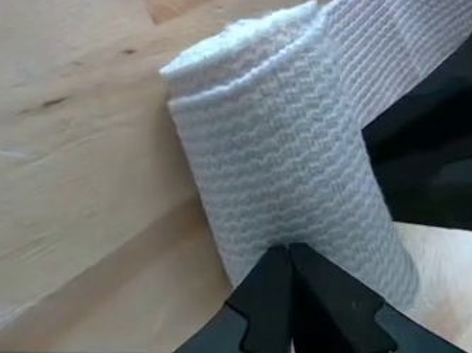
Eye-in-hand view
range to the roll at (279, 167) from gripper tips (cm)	2.4
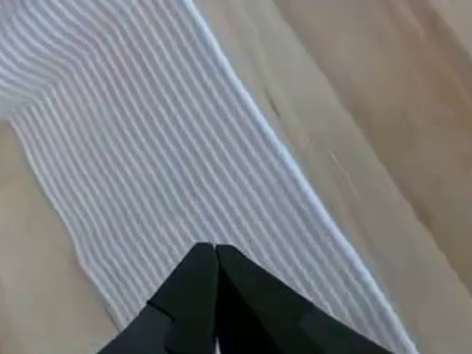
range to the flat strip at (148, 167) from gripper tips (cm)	5.1
